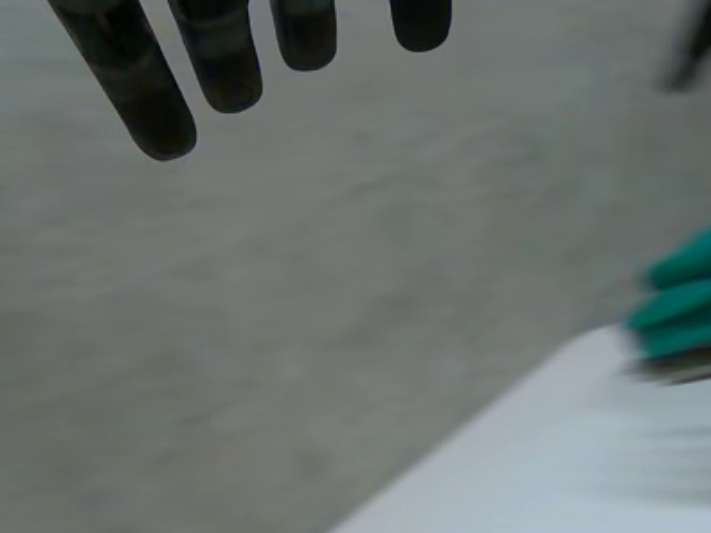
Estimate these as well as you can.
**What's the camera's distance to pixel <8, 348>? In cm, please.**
The camera is 61.4 centimeters from pixel <8, 348>.

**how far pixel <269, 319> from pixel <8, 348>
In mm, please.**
Around 230 millimeters, point to point.

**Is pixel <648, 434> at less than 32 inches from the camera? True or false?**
true

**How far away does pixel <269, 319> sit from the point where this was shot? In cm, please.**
Its depth is about 72.9 centimeters.

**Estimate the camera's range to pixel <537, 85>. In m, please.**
I'd estimate 1.003 meters.

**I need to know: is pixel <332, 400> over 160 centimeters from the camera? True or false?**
false

